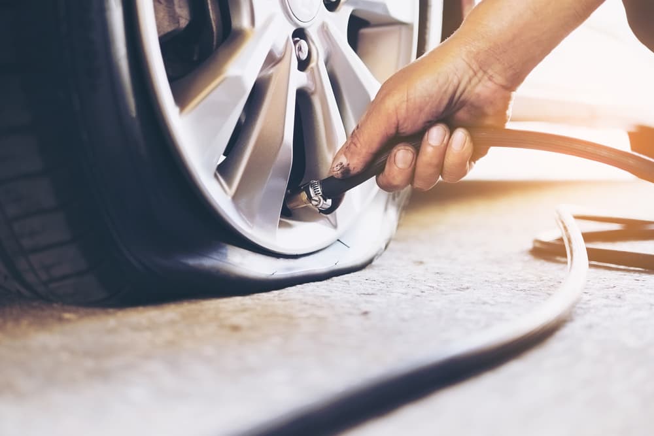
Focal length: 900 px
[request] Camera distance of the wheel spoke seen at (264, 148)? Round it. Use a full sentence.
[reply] Relative to the camera, the wheel spoke seen at (264, 148) sits at a depth of 73 centimetres.
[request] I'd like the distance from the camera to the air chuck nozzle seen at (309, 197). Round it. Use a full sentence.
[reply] The distance from the camera to the air chuck nozzle seen at (309, 197) is 76 centimetres.
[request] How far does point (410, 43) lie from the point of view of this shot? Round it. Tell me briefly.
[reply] Point (410, 43) is at a depth of 86 centimetres.
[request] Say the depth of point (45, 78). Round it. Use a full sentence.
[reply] From where the picture was taken, point (45, 78) is about 59 centimetres away.
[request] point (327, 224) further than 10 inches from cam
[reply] yes
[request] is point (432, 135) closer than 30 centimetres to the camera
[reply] no
